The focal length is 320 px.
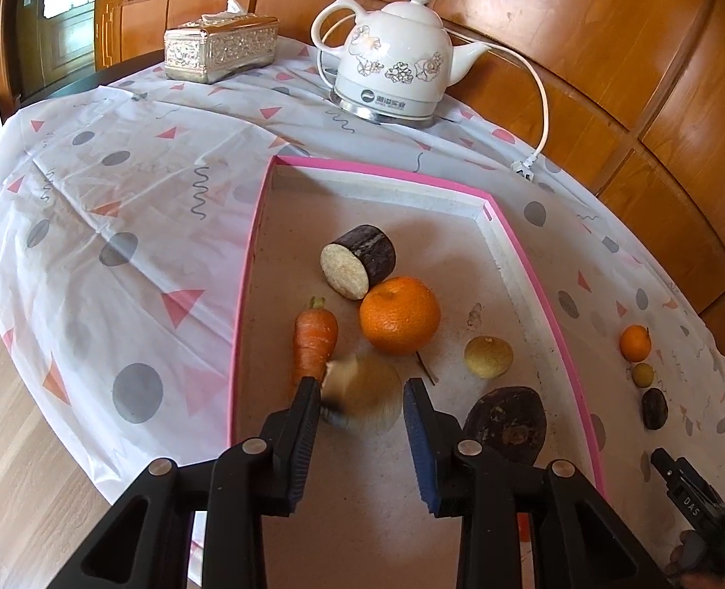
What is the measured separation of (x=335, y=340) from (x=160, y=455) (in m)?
0.104

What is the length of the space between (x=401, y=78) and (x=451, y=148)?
10.7cm

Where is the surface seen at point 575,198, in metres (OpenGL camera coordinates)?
(0.332, 0.151, -0.398)

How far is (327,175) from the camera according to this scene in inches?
8.95

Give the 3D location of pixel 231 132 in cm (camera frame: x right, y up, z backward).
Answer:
(-12.7, 15.9, -26.3)

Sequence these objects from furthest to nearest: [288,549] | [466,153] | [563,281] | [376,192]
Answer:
1. [466,153]
2. [563,281]
3. [376,192]
4. [288,549]

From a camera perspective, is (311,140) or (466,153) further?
(466,153)

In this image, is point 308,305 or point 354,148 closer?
point 308,305

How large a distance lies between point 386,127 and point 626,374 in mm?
390

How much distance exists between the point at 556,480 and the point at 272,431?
7.7 cm

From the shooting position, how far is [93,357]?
0.124 meters

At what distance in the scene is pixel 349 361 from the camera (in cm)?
12.9

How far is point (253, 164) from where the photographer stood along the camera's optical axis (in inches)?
9.75

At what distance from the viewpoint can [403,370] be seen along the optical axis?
6.55 inches

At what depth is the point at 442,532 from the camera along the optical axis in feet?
0.387

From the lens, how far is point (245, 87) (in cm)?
35.0

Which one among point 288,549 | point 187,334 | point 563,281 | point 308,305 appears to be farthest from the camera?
point 563,281

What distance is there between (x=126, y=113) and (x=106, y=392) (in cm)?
36.6

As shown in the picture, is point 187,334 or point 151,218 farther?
point 151,218

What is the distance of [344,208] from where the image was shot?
23.3cm

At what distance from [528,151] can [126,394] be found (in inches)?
21.48

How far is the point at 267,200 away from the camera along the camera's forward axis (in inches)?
8.52

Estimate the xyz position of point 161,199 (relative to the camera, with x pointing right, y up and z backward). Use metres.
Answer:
(-0.153, 0.074, -0.200)
